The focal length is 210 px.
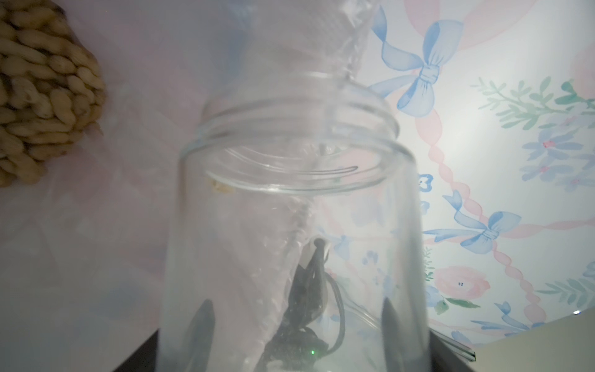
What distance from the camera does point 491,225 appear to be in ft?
1.580

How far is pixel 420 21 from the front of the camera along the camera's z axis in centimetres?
33.0

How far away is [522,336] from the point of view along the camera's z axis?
25.00 inches

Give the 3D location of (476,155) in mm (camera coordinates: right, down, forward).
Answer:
(363, -62, 411)

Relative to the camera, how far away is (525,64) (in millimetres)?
313

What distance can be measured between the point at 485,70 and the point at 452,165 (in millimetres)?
171

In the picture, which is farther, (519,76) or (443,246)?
(443,246)

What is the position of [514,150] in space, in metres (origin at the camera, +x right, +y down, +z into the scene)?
(0.406, -0.066, 0.380)

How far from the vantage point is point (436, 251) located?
0.591 m

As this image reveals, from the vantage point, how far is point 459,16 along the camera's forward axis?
0.311 m

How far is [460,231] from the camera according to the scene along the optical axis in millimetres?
522

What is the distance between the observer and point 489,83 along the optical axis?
1.118 ft

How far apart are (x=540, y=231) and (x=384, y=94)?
1.438 ft

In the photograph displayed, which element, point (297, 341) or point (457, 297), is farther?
point (457, 297)

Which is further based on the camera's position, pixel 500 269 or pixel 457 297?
pixel 457 297

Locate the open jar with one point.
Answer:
(290, 225)

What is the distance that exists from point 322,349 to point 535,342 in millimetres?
883

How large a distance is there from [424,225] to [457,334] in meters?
0.513
